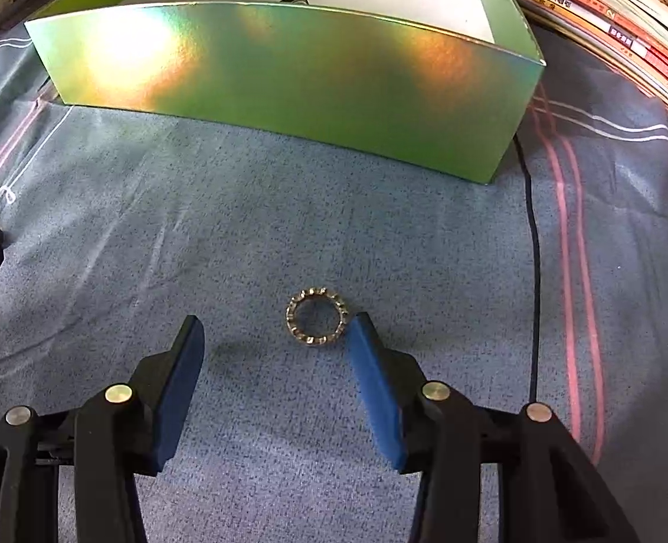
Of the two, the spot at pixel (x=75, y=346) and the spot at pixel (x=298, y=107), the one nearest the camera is the spot at pixel (x=75, y=346).
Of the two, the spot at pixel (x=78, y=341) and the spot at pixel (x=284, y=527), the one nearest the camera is the spot at pixel (x=284, y=527).
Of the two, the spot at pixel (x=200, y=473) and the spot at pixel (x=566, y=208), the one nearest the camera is the spot at pixel (x=200, y=473).
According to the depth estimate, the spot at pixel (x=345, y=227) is 0.152 metres from the camera.
